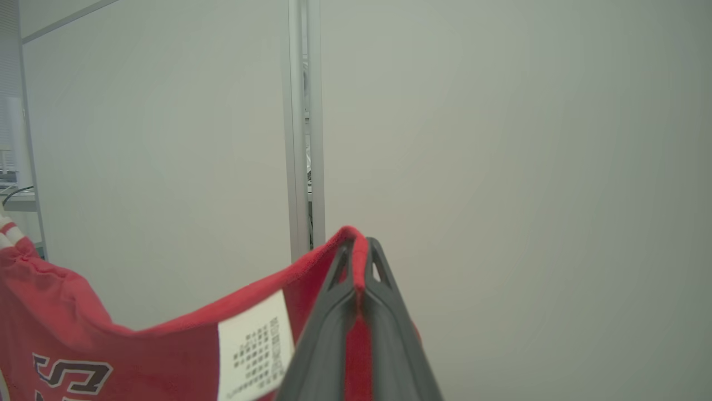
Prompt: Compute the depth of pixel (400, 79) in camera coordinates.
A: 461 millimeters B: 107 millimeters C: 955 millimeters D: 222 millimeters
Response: A

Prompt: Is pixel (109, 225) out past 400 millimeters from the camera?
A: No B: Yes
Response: B

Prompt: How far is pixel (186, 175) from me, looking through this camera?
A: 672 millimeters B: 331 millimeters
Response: A

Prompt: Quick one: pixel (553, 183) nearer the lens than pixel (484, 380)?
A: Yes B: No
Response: A

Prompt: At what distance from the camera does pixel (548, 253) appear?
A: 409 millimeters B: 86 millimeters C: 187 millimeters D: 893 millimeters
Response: A

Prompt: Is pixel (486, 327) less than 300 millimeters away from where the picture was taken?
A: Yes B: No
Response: B

